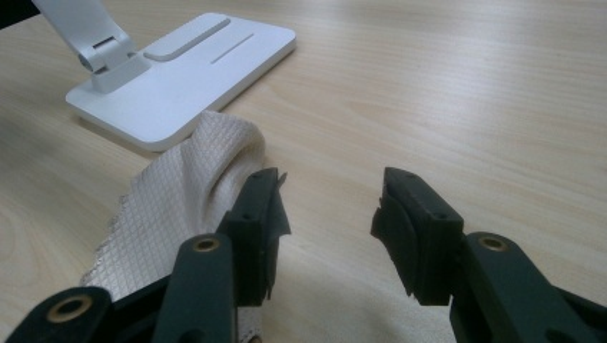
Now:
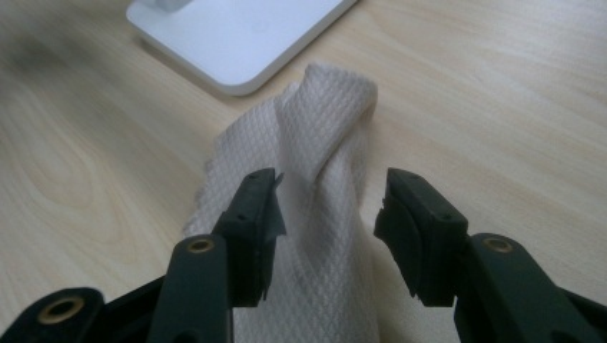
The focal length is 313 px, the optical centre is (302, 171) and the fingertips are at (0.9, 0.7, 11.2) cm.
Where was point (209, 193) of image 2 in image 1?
[123, 219]
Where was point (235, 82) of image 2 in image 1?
[155, 139]
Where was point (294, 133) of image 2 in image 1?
[191, 163]
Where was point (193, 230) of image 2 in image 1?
[106, 252]
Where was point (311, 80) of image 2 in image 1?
[202, 123]
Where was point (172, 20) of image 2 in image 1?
[106, 99]
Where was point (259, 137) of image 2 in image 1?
[168, 173]
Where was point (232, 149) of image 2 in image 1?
[145, 185]
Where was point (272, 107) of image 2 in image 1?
[178, 150]
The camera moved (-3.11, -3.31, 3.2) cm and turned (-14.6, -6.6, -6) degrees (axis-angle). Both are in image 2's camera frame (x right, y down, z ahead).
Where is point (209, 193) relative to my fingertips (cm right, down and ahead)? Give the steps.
In image 1: (123, 219)
Lens distortion: small
With the camera's turn undone = (123, 219) rotated by (14.6, 6.6, 6) degrees = (168, 122)
Shift in y = 122 - 193 = -71 px
Pixels from centre = 122 - 171 = -49 px
Depth = (focal length · move down - pixels from centre · move ahead) / shift = (313 · (-3.31) - (-49) · 3.2) / (-71) = (-1036.03 - (-156.8)) / (-71) = -879.23 / (-71) = 12.4 cm
Right of the camera = (x - centre x) · depth / focal length = (209 - 302) · 12.4 / 313 = -3.7 cm
Down from the camera = (y - centre y) · depth / focal length = (193 - 171) · 12.4 / 313 = 0.9 cm
From the fingertips = (right, down, depth) - fingertips = (-3.7, 0.9, 12.4) - (0.9, 0.7, 11.2) = (-4.6, 0.2, 1.2) cm
Would the fingertips close on that exact spot? maybe
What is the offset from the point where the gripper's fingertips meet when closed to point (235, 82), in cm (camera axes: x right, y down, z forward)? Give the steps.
In image 1: (155, 139)
Lens distortion: small
With the camera's turn undone = (155, 139) rotated by (14.6, 6.6, 6) degrees = (197, 44)
Shift in x = 197 - 235 = -38 px
Pixels from centre = 197 - 302 = -105 px
Depth = (focal length · move right - pixels from centre · move ahead) / shift = (313 · (-3.11) - (-105) · 3.2) / (-38) = (-973.43 - (-336)) / (-38) = -637.43 / (-38) = 16.8 cm
Right of the camera = (x - centre x) · depth / focal length = (235 - 302) · 16.8 / 313 = -3.6 cm
Down from the camera = (y - centre y) · depth / focal length = (82 - 171) · 16.8 / 313 = -4.8 cm
From the fingertips = (right, down, depth) - fingertips = (-3.6, -4.8, 16.8) - (0.9, 0.7, 11.2) = (-4.5, -5.5, 5.6) cm
Would the fingertips close on that exact spot? no
